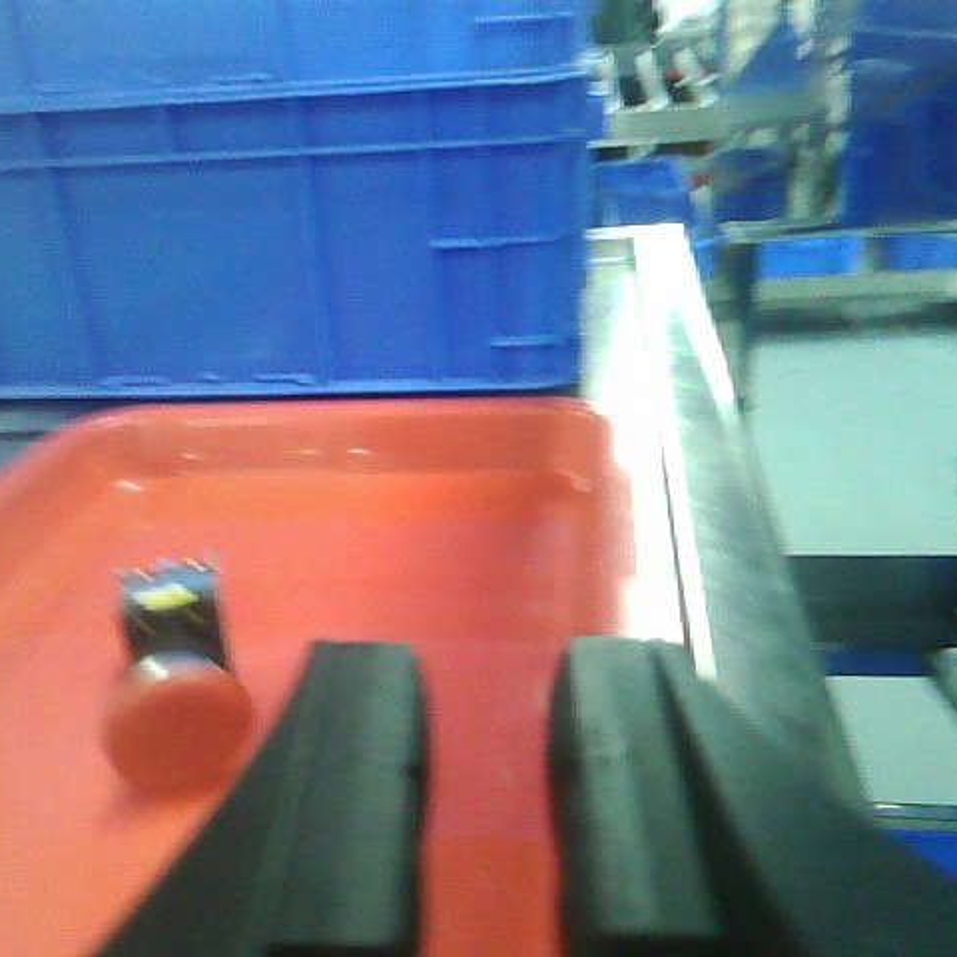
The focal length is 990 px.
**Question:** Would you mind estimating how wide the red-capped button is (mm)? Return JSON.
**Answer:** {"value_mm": 31}

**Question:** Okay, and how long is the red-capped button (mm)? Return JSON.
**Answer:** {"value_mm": 68}

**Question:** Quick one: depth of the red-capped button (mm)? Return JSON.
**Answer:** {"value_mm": 259}

